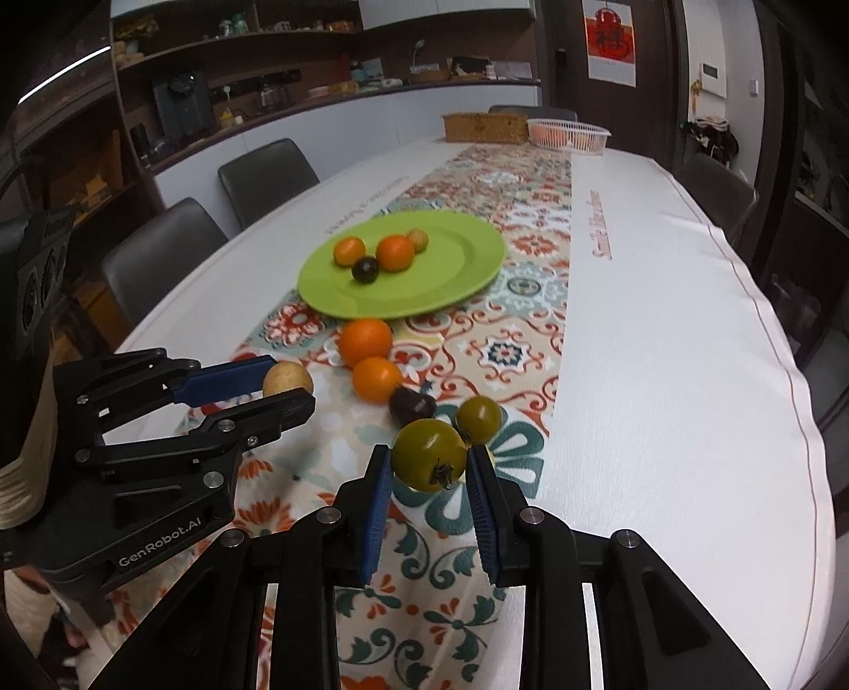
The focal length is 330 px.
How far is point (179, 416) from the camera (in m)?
0.23
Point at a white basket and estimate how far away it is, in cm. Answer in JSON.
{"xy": [558, 135], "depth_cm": 69.2}
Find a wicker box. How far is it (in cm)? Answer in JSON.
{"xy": [482, 128], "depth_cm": 79.7}
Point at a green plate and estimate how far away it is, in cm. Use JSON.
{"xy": [464, 255], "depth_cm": 32.9}
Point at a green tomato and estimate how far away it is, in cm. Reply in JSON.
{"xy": [429, 454], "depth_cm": 10.9}
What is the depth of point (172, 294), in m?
0.41
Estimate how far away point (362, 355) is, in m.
0.22
